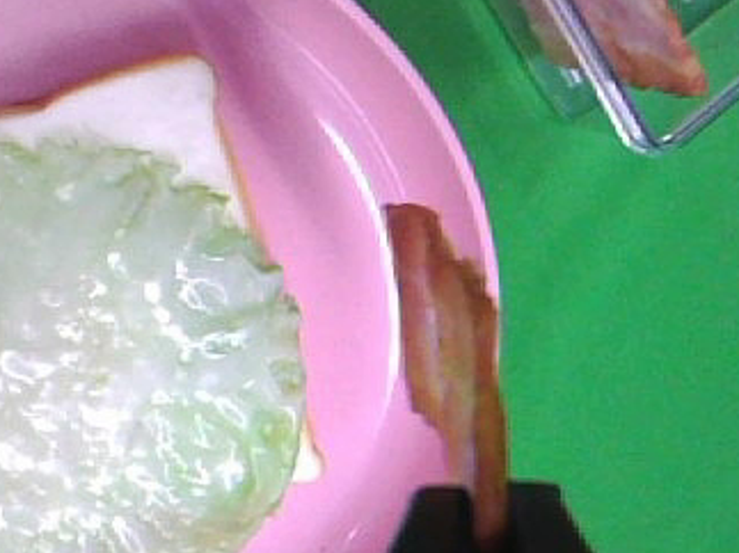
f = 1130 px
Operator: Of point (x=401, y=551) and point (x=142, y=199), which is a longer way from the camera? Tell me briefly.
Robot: That would be point (x=142, y=199).
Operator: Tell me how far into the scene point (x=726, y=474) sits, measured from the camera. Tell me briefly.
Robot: Estimated at 352 millimeters.
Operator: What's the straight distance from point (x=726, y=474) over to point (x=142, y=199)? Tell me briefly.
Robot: That's roughly 205 millimeters.
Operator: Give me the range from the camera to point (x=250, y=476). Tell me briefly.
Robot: The camera is 274 millimeters from point (x=250, y=476).
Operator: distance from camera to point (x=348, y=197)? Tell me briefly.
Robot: Close to 291 millimeters.
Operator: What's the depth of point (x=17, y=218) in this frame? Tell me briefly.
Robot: Maybe 247 millimeters.
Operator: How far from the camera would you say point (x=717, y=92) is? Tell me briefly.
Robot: That's 286 millimeters.
